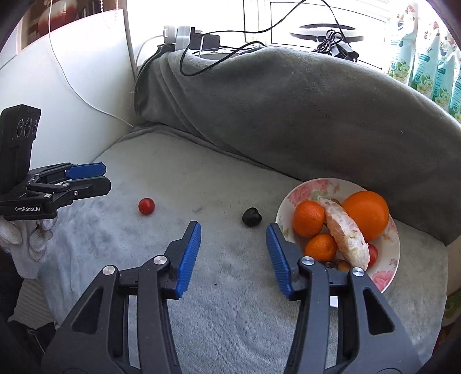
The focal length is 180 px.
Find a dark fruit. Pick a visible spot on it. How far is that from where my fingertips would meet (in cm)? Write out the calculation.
Where the fingertips would meet: at (233, 231), depth ≈ 12.9 cm
Dark fruit: at (251, 216), depth ≈ 21.5 cm
Ahead = object depth - fingertip depth = 21.5 - 12.9 = 8.6 cm
Right of the fingertips ≈ 2.4 cm
Down from the fingertips ≈ 0.6 cm
Distance = √(ahead² + right² + down²) = √(8.6² + 2.4² + 0.6²) = 8.9 cm
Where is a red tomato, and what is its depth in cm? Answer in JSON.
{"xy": [146, 206], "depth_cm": 23.4}
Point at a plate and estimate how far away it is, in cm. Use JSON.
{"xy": [300, 188], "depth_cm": 22.2}
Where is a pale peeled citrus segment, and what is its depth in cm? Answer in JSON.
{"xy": [347, 236], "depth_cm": 14.1}
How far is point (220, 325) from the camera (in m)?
0.134
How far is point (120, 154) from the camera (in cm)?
36.8
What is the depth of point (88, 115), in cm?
32.0
